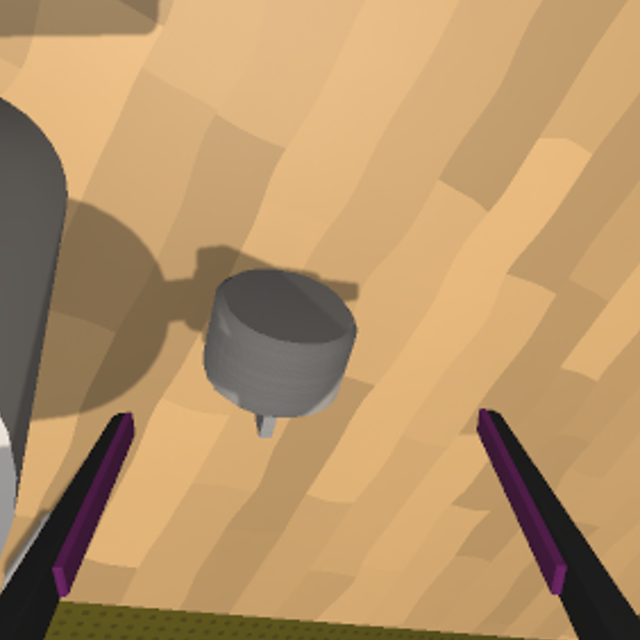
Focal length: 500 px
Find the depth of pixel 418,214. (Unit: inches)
Pixel 418,214 sits about 6.6 in away.
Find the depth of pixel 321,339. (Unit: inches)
Pixel 321,339 sits about 5.4 in away.
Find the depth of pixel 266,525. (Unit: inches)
Pixel 266,525 sits about 9.5 in away.
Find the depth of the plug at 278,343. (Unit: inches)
The plug at 278,343 sits about 5.2 in away.
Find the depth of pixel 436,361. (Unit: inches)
Pixel 436,361 sits about 8.3 in away.
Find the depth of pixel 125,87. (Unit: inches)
Pixel 125,87 sits about 4.8 in away.
